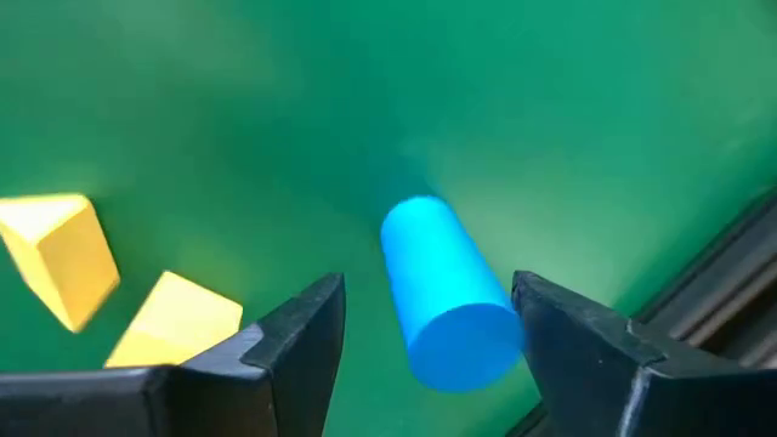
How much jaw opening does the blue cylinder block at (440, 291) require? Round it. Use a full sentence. Measured across, the blue cylinder block at (440, 291) comes to 3 cm.
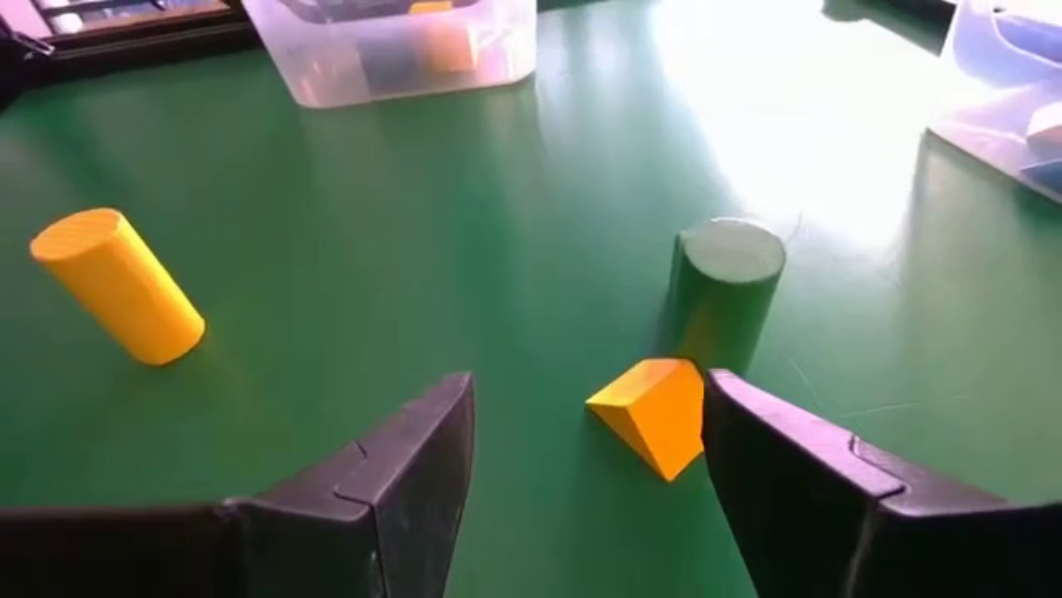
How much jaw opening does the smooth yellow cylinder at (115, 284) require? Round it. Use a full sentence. Measured across, the smooth yellow cylinder at (115, 284) comes to 3 cm.
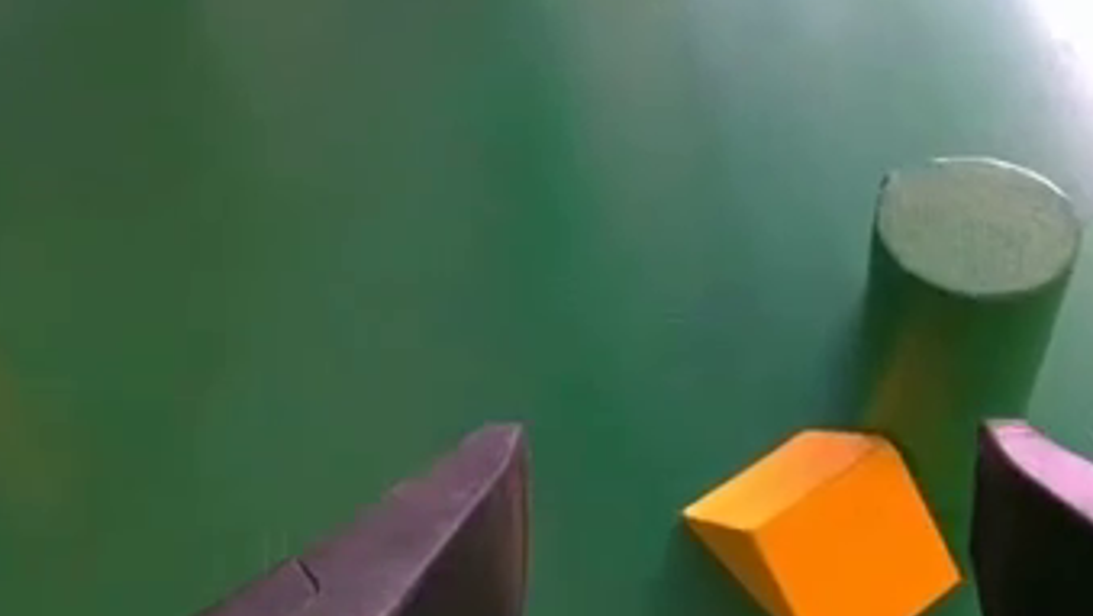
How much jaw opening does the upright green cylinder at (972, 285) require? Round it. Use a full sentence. Measured across, the upright green cylinder at (972, 285) comes to 3 cm.
